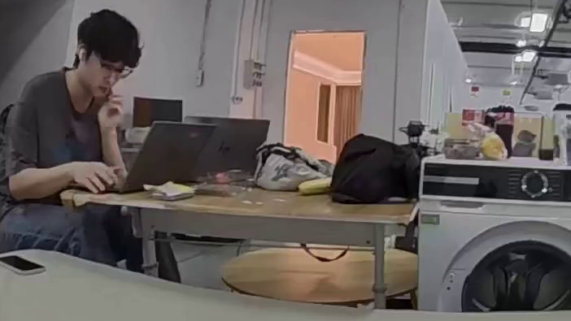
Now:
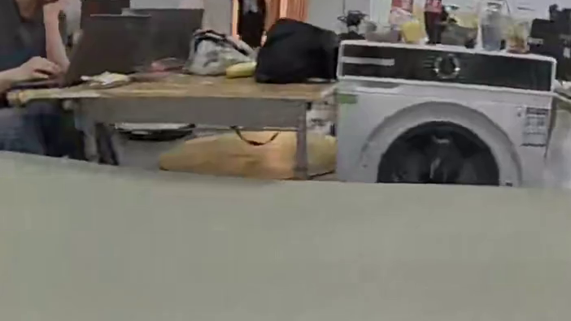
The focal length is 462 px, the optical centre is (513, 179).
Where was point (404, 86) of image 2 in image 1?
[489, 205]
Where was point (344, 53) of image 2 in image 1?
[426, 172]
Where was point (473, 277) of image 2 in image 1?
out of view
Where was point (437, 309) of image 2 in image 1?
out of view
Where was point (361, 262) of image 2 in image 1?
out of view
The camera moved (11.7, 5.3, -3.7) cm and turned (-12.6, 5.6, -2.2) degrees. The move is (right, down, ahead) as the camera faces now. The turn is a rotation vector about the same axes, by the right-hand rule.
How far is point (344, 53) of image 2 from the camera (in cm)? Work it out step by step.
Match in image 1: (426, 172)
Lens distortion: too large to triangulate
Depth ~ 115.0 cm
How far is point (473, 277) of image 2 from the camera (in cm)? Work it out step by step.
Match in image 1: out of view, so can't triangulate
Depth ~ 58.0 cm
